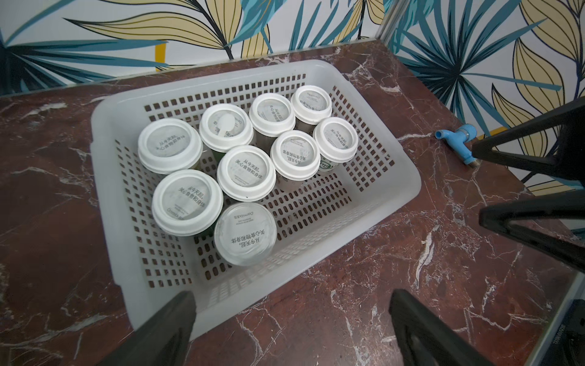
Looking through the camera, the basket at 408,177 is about 283 mm away.
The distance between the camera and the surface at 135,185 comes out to 231 mm.
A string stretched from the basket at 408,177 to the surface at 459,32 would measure 537 mm.
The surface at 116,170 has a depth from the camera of 208 mm.
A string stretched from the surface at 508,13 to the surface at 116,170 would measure 796 mm.
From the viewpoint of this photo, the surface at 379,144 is 318 mm away.
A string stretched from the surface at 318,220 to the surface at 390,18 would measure 689 mm.
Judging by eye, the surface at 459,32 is 548 mm from the camera.
